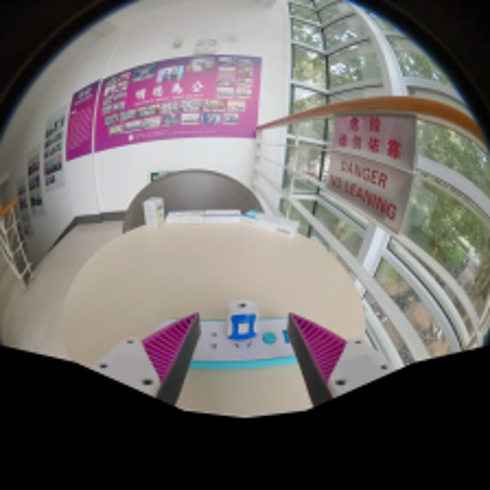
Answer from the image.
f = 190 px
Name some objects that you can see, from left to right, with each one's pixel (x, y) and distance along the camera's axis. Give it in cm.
1. small white box: [154, 208], 48.3 cm
2. gray chair: [180, 189], 108.5 cm
3. flat white box: [187, 215], 54.0 cm
4. small white box: [211, 215], 55.4 cm
5. small white box: [241, 316], 18.0 cm
6. flat white box: [270, 224], 52.2 cm
7. danger sign: [370, 169], 42.4 cm

